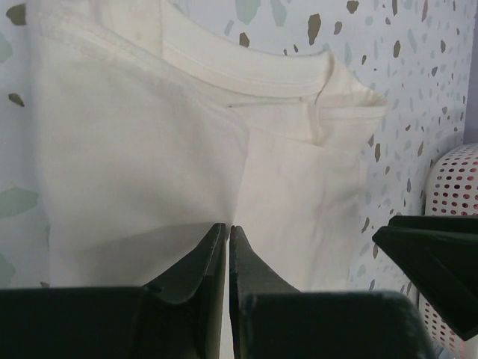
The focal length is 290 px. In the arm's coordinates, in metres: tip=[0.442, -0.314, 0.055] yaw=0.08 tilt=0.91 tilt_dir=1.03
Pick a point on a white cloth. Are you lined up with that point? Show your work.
White cloth: at (175, 130)
Where the gripper would land if lowered straight down: (197, 217)
Gap right in the image: about -0.013 m
Gap up in the image: about 0.050 m
Image right, in the arm's axes = (cos(yaw), sin(yaw)) = (cos(0.08), sin(0.08)) = (0.997, 0.080)
Image up, in the arm's axes = (-sin(yaw), cos(yaw)) = (-0.080, 0.997)
Move = gap right * image right + gap up * image up = -0.013 * (0.997, 0.080) + 0.050 * (-0.080, 0.997) = (-0.017, 0.049) m
New position = tip + move = (0.442, -0.314) + (-0.017, 0.049) = (0.425, -0.265) m
Distance to move = sqrt((-0.017)^2 + 0.049^2) = 0.052 m
Lined up (within 0.02 m)? 0.052 >= 0.02, so no
